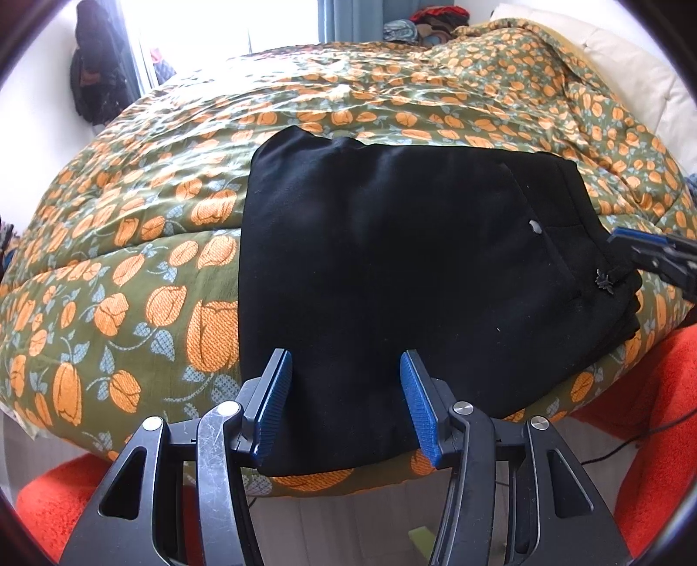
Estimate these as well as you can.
<question>How far off is the point at column 247, row 285 from whoever took this picture? In millimetres, please. A rough figure will do.</question>
<answer>149</answer>
<question>How far off is the point at column 376, row 194 from whoever took this picture? In millimetres, please. A rough figure will do.</question>
<answer>179</answer>
<question>How far off is the point at column 311, row 307 from whoever took this picture? In millimetres, please. A rough figure will do.</question>
<answer>143</answer>
<question>How far off is the point at column 349, row 187 from whoever took this picture? In millimetres, please. A rough figure will do.</question>
<answer>185</answer>
